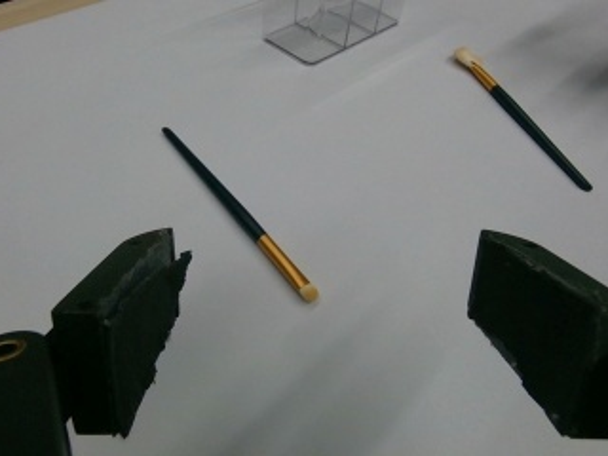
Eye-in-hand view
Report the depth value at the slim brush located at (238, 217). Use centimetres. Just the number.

22.7

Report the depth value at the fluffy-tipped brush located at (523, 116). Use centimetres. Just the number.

30.7

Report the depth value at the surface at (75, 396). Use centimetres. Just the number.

6.6

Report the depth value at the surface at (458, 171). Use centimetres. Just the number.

27.3

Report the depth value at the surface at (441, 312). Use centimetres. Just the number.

20.8

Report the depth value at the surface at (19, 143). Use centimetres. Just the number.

25.0

